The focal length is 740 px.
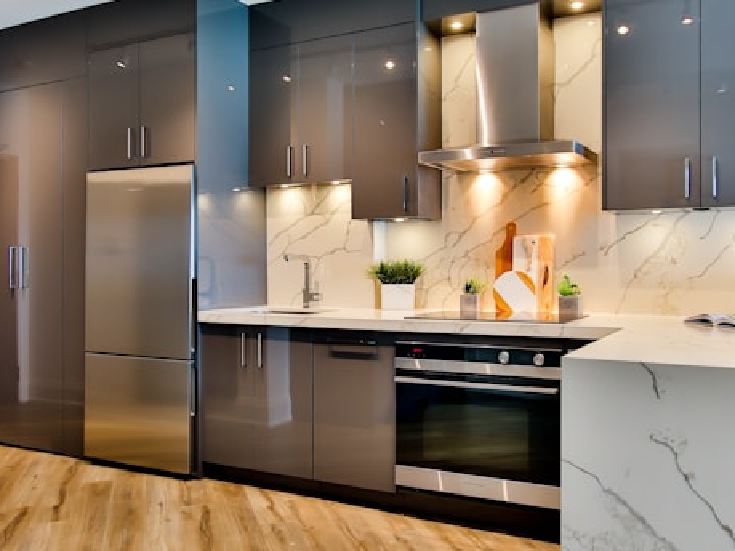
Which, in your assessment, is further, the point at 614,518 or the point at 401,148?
the point at 401,148

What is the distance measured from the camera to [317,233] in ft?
13.3

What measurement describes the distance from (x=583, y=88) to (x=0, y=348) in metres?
3.58

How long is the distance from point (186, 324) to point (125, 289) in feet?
1.46

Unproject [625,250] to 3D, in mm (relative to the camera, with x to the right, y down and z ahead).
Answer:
(1179, -114, 3371)

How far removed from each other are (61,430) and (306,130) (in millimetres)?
2181

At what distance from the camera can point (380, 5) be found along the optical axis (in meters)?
3.64

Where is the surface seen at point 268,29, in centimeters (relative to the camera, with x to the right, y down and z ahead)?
(-54, -133, 397)

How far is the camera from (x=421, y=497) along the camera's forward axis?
3.14 meters

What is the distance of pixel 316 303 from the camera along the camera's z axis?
13.2ft

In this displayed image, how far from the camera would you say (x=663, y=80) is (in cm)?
303

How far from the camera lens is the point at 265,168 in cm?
397

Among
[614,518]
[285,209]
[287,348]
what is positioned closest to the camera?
[614,518]

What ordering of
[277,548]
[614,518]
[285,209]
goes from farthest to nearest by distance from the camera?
[285,209] → [277,548] → [614,518]

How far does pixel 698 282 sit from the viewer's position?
3220 mm

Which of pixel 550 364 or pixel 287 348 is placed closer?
pixel 550 364

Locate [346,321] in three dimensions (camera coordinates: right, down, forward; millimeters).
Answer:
(-92, 200, 3228)

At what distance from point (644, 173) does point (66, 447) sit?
11.0 feet

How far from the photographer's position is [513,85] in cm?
334

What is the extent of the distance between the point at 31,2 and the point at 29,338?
73.3 inches

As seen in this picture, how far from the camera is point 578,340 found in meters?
2.81

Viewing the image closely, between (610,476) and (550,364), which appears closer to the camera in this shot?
(610,476)

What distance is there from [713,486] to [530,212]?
2.19 m
